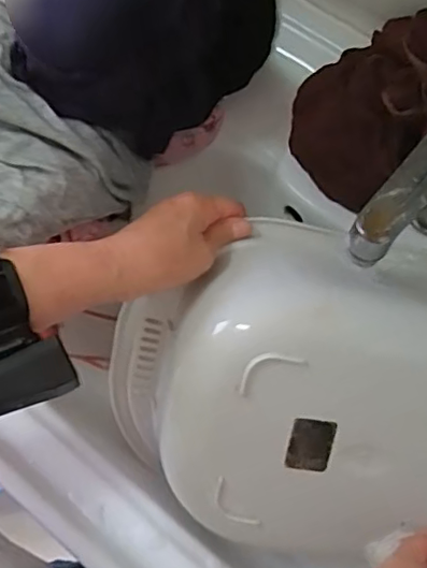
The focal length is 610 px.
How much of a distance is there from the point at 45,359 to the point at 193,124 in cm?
28.9

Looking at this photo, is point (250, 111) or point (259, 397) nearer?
point (259, 397)

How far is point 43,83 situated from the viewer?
45.5 centimetres

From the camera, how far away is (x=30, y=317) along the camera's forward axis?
378 millimetres

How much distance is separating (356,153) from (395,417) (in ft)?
0.741

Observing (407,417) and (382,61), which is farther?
(382,61)

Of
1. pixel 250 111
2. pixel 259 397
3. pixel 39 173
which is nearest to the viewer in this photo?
pixel 259 397

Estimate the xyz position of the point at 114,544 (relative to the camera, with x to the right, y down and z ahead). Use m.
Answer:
(-0.071, 0.189, 0.440)

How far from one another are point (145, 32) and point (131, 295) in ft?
0.628

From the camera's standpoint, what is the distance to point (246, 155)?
0.586 metres

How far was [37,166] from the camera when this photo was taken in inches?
17.33

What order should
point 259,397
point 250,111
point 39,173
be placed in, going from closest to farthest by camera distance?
point 259,397, point 39,173, point 250,111

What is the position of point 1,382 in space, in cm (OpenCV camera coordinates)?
(-12.2, 5.7, 35.8)

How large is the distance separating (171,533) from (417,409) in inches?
8.12

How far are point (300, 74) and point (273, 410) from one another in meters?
0.320

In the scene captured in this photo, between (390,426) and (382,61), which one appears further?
(382,61)

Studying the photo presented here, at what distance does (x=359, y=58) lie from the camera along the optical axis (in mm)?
494

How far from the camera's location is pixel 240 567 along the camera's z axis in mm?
454

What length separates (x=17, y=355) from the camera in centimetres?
36.5

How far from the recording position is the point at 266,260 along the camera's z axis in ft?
1.427

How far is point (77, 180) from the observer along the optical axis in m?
0.461

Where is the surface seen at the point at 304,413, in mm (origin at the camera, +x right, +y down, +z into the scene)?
(59, 85, 394)

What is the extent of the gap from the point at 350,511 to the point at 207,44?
363 millimetres
